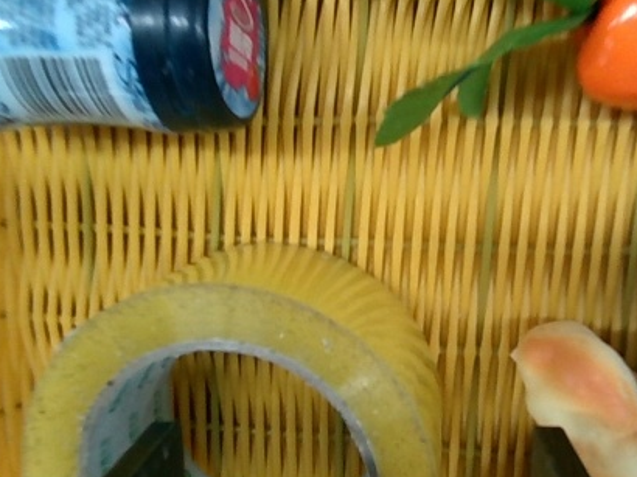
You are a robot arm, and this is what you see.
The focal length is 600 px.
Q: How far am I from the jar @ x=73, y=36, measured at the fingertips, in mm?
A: approximately 124 mm
